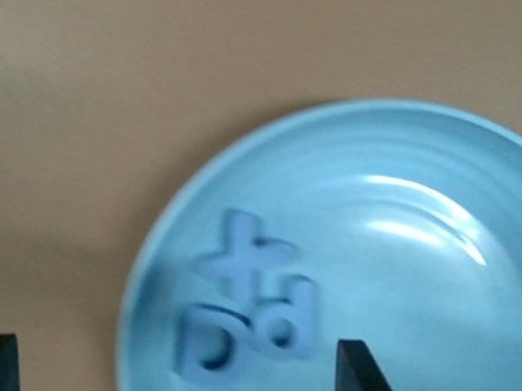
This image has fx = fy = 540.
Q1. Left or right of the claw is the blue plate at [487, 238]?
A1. right

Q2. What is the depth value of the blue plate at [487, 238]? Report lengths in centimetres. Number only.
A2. 22.0

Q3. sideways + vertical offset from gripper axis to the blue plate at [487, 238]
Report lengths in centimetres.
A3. right 12.3 and up 2.5

